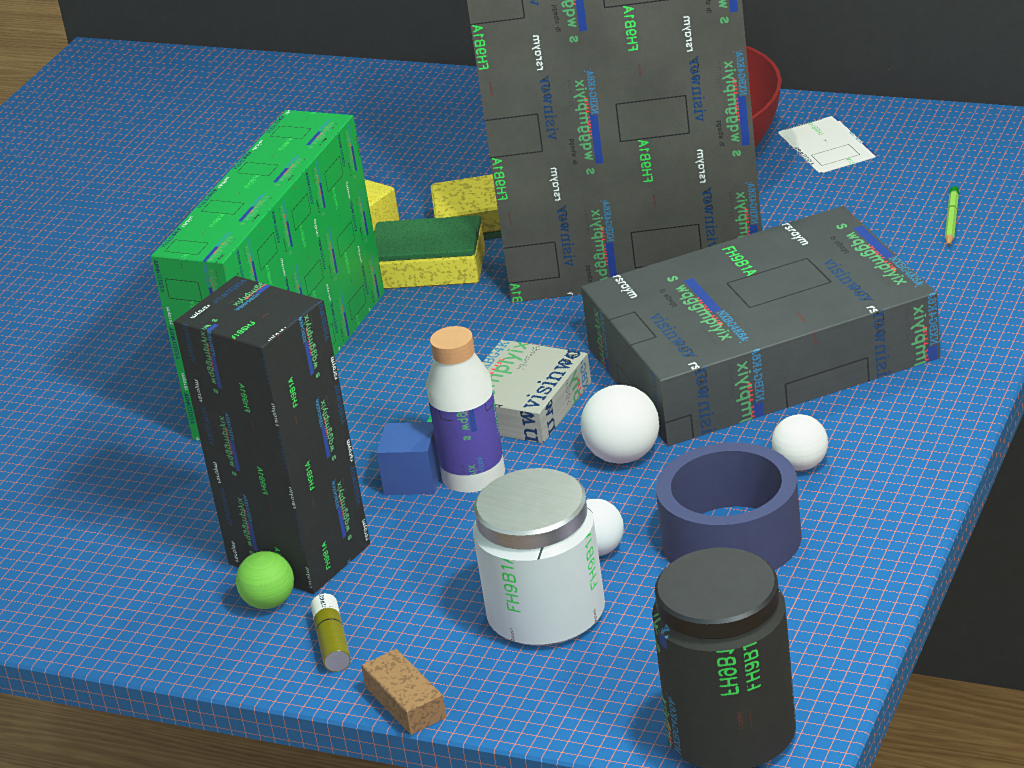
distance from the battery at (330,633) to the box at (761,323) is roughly 0.4 m
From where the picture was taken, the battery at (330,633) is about 1.8 m away.
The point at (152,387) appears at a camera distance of 2.1 m.
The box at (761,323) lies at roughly 2.0 m from the camera.
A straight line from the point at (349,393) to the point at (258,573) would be 0.3 m long.
